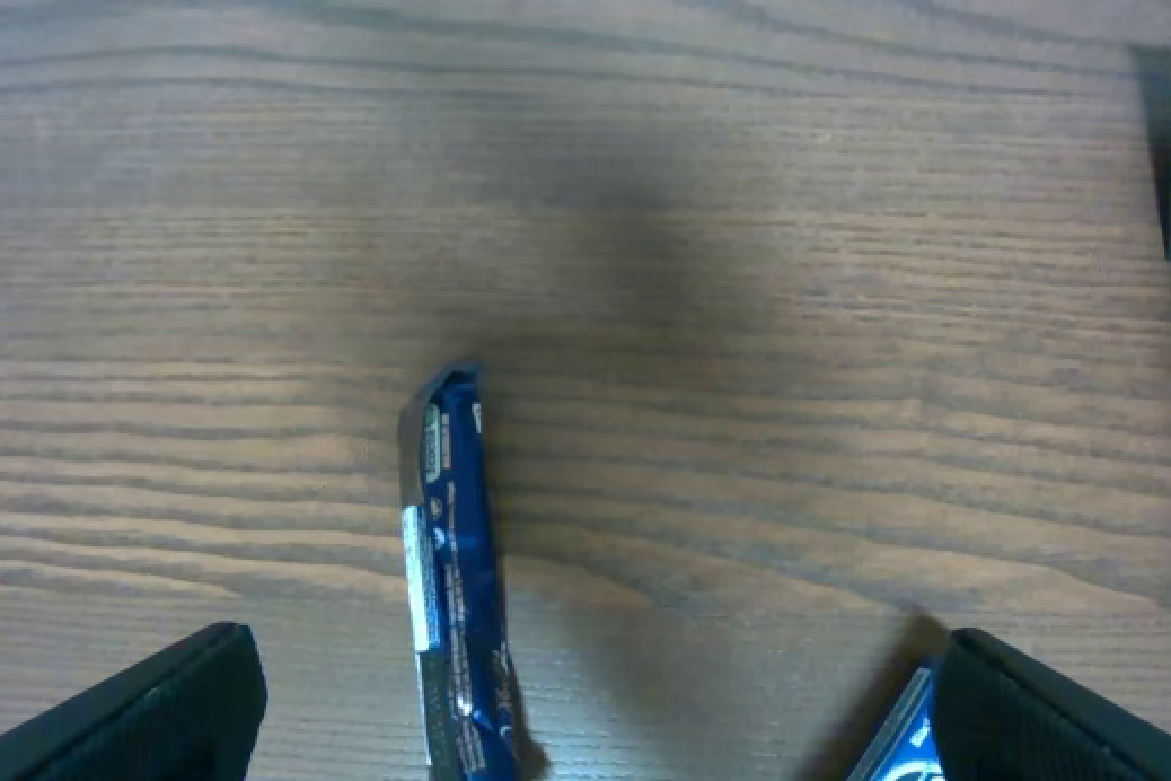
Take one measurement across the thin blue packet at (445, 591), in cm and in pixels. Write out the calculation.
Actual span: about 2.8 cm
Opposite edges: (408, 596), (500, 586)
Span in pixels = sqrt((500 - 408)^2 + (596 - 586)^2) = 93 px
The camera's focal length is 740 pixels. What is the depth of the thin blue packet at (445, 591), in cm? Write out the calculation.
Depth = focal length * actual span / span in pixels = 740 * 2.8 / 93 = 22.3 cm
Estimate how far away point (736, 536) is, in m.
0.24
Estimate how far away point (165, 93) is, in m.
0.29
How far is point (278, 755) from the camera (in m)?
0.23
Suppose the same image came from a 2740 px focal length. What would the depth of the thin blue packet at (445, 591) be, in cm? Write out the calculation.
Depth = focal length * actual span / span in pixels = 2740 * 2.8 / 93 = 82.5 cm
